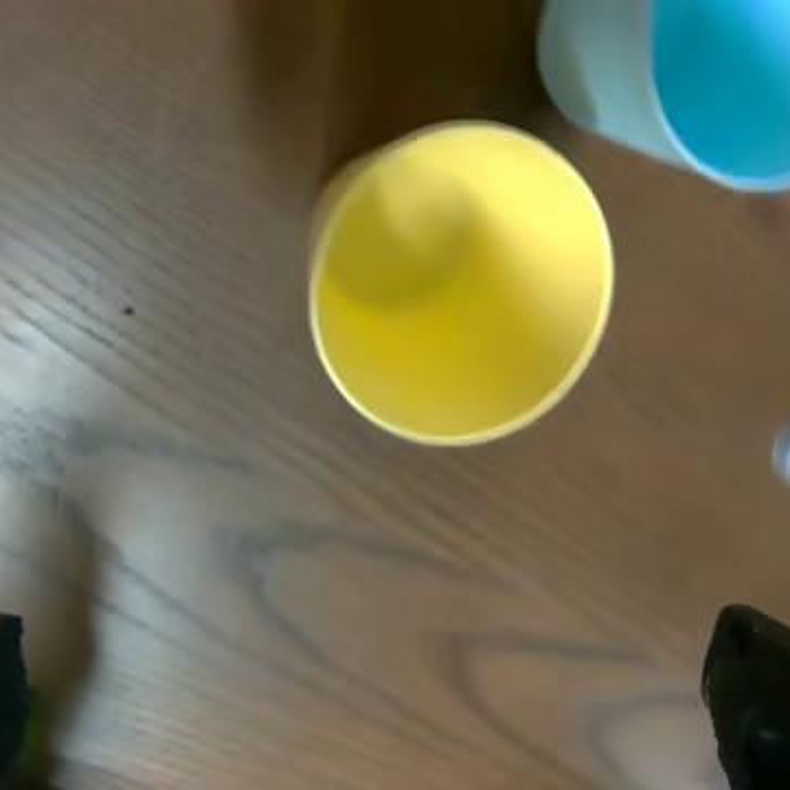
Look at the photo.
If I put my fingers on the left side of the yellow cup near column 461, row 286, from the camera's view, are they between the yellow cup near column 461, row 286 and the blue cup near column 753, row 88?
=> No.
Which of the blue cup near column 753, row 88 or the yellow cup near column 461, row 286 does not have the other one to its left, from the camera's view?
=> The yellow cup.
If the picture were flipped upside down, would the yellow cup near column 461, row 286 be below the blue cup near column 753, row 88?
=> No.
